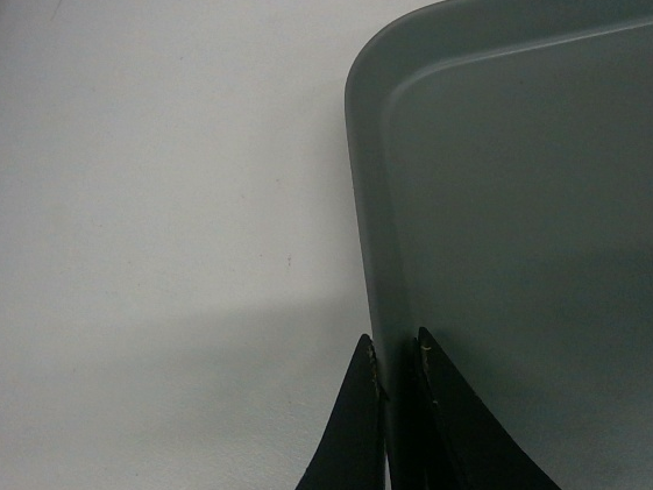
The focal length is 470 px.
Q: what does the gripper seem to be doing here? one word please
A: grasping
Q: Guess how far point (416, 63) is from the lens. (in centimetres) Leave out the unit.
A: 15.2
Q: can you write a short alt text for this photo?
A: two dark gripper fingers at the rim of a grey item with a rounded corner, on a pale surface.
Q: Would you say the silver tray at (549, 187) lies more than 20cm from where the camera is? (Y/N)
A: N
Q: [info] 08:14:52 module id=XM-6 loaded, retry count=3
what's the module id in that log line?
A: the module id is XM-6.
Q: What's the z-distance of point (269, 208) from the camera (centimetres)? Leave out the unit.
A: 14.3
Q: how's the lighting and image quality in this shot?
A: dim and a bit grainy
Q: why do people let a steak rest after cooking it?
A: resting helps the meat hold onto its juices when you cut it.
